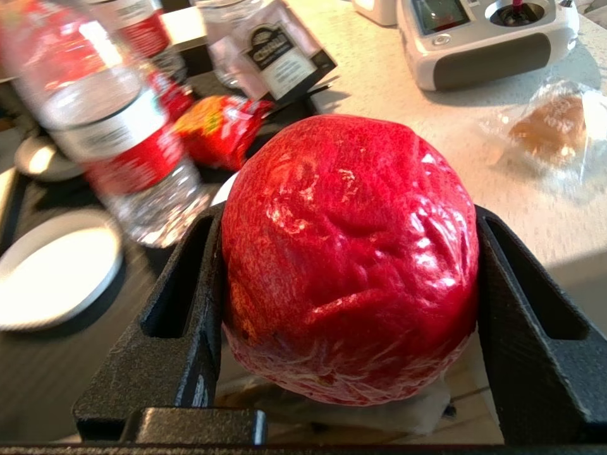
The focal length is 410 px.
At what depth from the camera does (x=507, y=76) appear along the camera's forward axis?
38.5cm

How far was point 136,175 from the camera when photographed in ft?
0.93

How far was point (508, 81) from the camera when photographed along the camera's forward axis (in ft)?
1.30

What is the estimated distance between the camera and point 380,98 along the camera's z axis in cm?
41.8

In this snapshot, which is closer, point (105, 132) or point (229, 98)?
point (105, 132)

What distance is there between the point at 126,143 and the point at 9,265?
0.601 feet

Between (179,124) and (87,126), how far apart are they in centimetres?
13.3

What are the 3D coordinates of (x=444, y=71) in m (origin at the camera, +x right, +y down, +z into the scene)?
(0.132, -0.147, 0.382)

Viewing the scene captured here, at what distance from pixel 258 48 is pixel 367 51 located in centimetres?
14.2

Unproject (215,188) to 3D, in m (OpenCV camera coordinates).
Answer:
(-0.079, -0.036, 0.371)

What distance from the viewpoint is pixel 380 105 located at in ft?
1.35

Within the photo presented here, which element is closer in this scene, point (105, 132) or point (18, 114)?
point (105, 132)

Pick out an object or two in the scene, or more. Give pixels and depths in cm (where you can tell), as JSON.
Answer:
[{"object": "white saucer", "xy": [49, 268], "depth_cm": 34.8}, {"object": "wrapped bun", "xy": [552, 129], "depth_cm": 32.0}, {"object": "red snack bag", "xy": [217, 129], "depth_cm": 35.8}, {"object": "water bottle", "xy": [109, 126]}, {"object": "grey remote", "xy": [476, 38], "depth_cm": 37.1}]

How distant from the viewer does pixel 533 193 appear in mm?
309

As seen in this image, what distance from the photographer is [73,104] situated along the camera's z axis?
9.37 inches

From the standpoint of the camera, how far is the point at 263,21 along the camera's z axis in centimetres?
40.9

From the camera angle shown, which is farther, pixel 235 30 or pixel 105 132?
pixel 235 30
